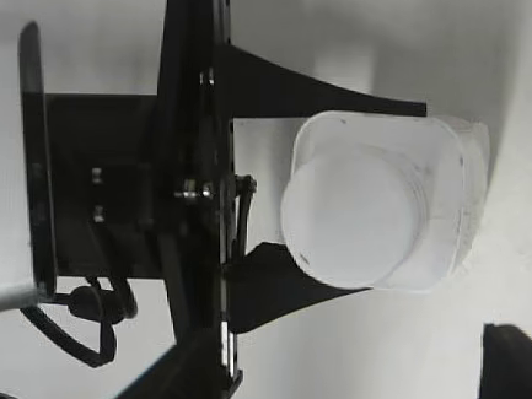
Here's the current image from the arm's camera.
Q: Is the separation between the cap at pixel (352, 211) and the tool tip below 10 centimeters? Write 1 for yes and 0 for no.
A: 1
